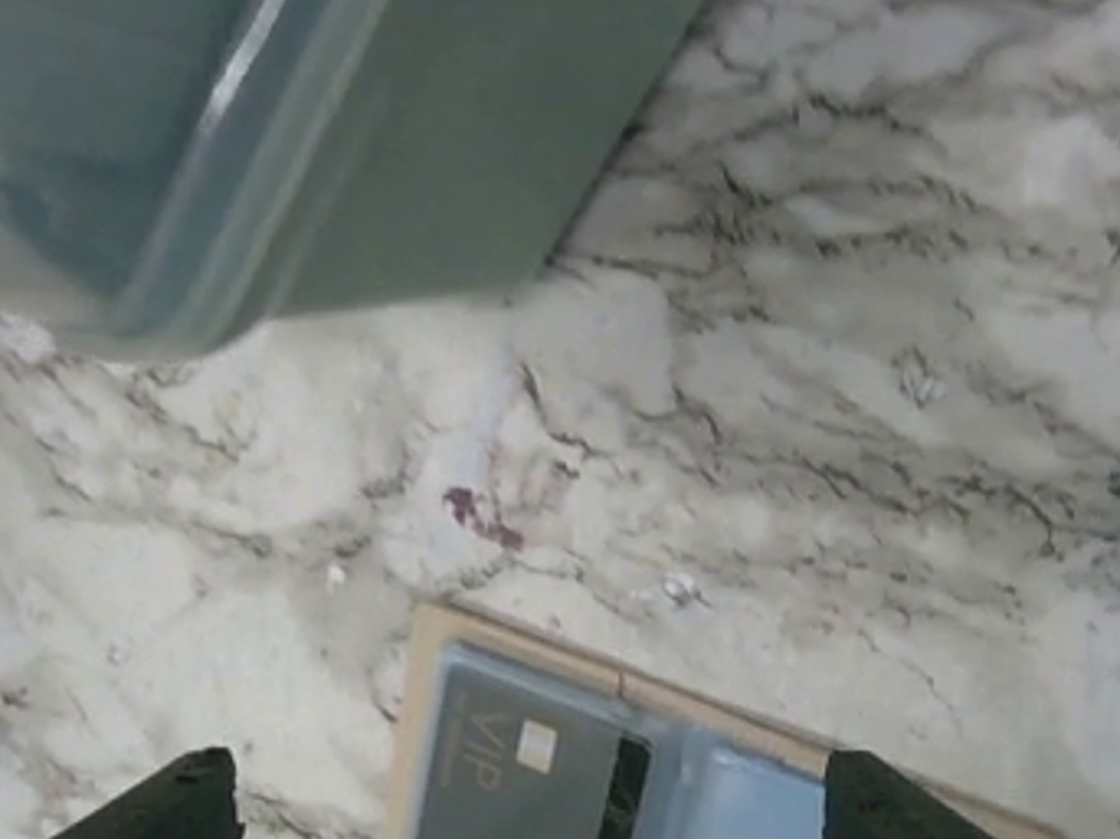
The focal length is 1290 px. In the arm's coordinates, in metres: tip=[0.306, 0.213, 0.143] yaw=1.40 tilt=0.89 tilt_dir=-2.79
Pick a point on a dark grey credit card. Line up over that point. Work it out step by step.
Dark grey credit card: at (535, 788)
Spot straight below the gripper: (897, 629)
Error right in the image: about -0.080 m
Error up in the image: about -0.040 m
Image right, in the arm's axes = (cos(yaw), sin(yaw)) = (cos(1.40), sin(1.40)) = (0.170, 0.985)
Image up, in the arm's axes = (-sin(yaw), cos(yaw)) = (-0.985, 0.170)
Move = error right * image right + error up * image up = -0.080 * (0.170, 0.985) + (-0.040) * (-0.985, 0.170) = (0.026, -0.086) m
New position = tip + move = (0.306, 0.213) + (0.026, -0.086) = (0.332, 0.127) m
Distance to move = sqrt(0.026^2 + (-0.086)^2) = 0.090 m
Already lined up (within 0.02 m)? 0.090 >= 0.02, so no
